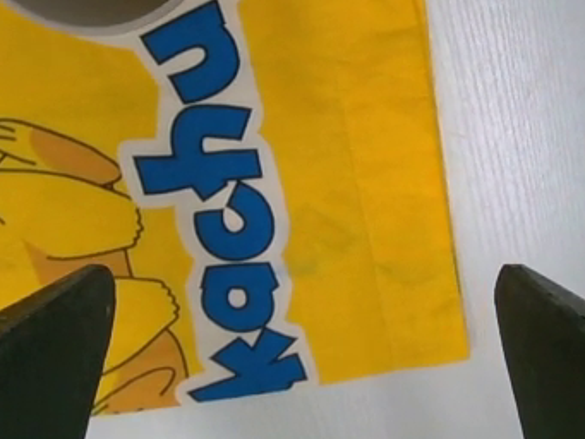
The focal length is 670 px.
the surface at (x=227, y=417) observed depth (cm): 42.7
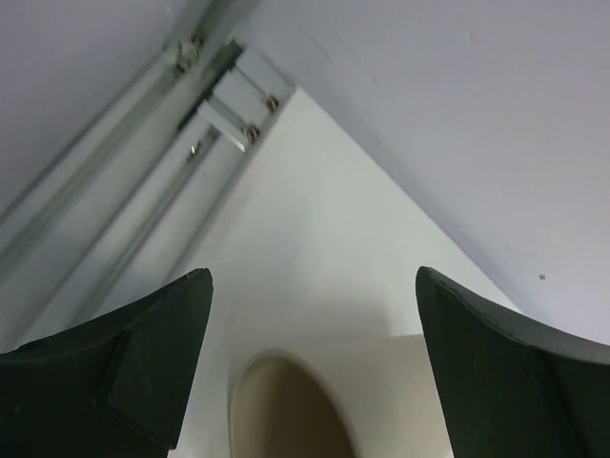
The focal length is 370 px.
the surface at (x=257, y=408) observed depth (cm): 18.7
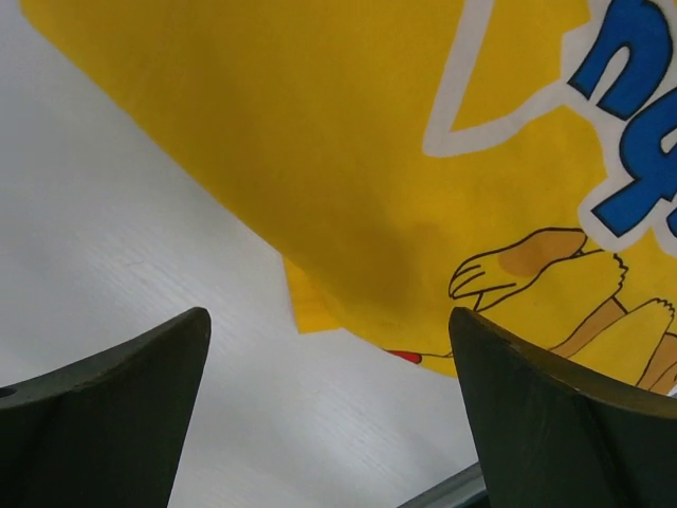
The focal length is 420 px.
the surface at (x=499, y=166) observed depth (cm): 19.0
